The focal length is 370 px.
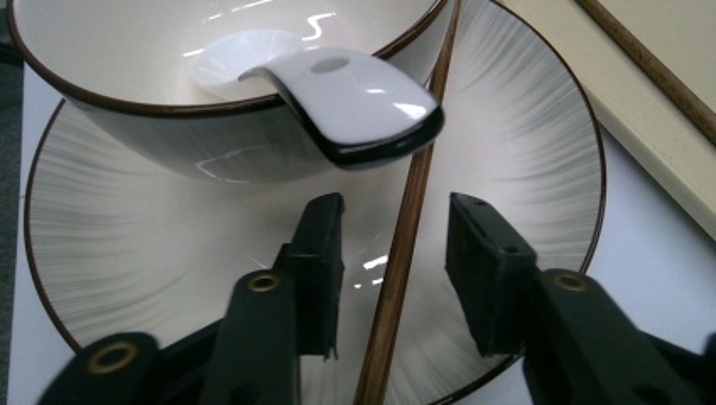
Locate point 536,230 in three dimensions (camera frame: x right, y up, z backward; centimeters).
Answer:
(5.7, -0.9, -11.7)

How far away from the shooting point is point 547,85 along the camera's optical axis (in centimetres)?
13.3

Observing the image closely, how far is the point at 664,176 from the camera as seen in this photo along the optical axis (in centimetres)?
13.1

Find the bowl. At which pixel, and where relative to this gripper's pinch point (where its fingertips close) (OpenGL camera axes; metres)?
(168, 127), offset (-0.048, 0.023, 0.040)

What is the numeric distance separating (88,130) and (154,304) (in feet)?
0.232

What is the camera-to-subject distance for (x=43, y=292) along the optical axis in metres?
0.098

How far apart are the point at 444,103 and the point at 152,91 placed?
0.357ft

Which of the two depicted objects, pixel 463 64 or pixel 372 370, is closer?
pixel 372 370

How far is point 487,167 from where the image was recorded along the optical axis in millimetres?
137

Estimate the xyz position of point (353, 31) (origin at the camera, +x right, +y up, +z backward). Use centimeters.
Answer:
(-0.2, 6.7, -14.3)

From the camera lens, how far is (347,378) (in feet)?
0.331

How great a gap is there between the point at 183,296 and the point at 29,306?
0.060 m

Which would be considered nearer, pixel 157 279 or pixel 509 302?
pixel 509 302

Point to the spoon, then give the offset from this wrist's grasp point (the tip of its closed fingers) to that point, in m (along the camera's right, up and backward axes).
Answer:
[338, 102], offset (-0.012, 0.021, 0.064)

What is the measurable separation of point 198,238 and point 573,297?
0.115 metres

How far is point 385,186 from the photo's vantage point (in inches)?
5.35

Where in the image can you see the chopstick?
(406,245)

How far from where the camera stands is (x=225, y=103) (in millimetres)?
70

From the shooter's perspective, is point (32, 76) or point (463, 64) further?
point (32, 76)

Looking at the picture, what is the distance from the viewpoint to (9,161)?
908mm
